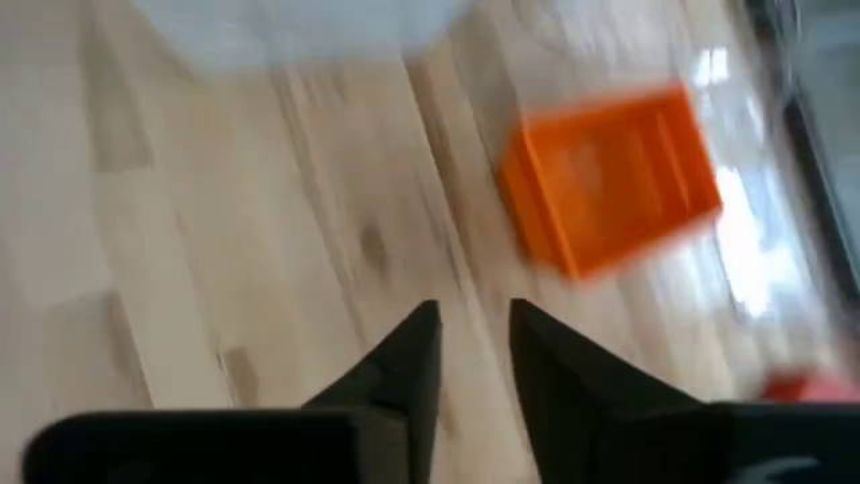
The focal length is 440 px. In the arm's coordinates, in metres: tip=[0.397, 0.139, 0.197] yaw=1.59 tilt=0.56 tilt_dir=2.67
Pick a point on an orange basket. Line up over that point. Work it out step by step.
Orange basket: at (612, 175)
Where the gripper would land: (370, 302)
Gap right in the picture ~ 0.203 m
Gap up in the picture ~ 0.106 m
Picture right, in the arm's axes = (cos(yaw), sin(yaw)) = (cos(1.59), sin(1.59)) = (-0.019, 1.000)
Picture up, in the arm's axes = (-sin(yaw), cos(yaw)) = (-1.000, -0.019)
Move = gap right * picture right + gap up * picture up = 0.203 * (-0.019, 1.000) + 0.106 * (-1.000, -0.019) = (-0.110, 0.201) m
New position = tip + move = (0.397, 0.139) + (-0.110, 0.201) = (0.287, 0.340) m
Length of the move = sqrt((-0.110)**2 + 0.201**2) = 0.229 m
Lined up already (within 0.02 m)? 0.229 >= 0.02, so no
